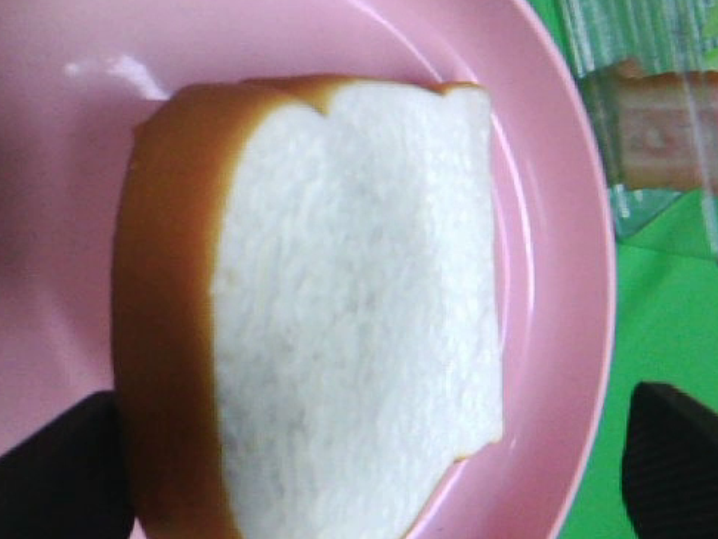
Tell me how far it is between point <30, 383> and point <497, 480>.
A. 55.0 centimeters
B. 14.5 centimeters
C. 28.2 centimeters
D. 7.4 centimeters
B
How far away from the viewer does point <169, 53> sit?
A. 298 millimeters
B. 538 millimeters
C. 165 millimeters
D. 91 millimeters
C
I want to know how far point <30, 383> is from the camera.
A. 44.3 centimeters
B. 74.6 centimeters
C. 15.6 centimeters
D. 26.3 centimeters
C
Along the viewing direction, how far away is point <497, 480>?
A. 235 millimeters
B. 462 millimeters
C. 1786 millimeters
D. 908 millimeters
A
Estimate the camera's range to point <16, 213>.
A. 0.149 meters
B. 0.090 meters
A
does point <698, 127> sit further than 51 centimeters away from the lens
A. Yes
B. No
B
